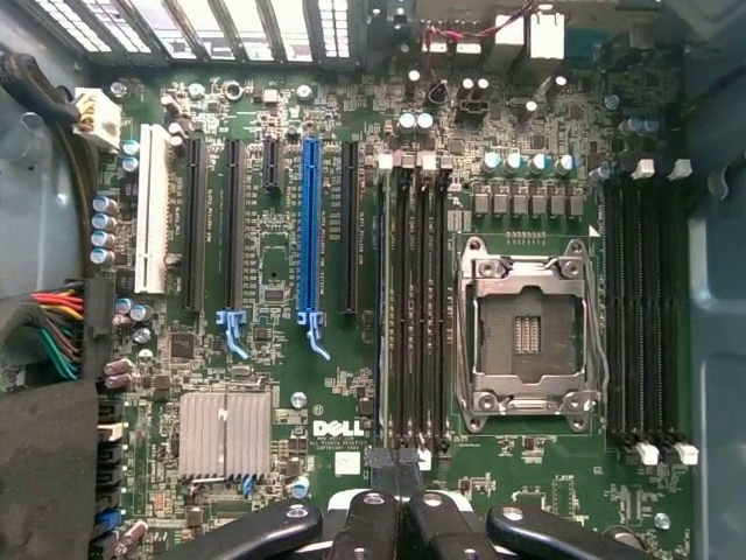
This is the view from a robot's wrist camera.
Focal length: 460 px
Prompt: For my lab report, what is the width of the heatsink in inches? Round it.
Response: roughly 2 inches

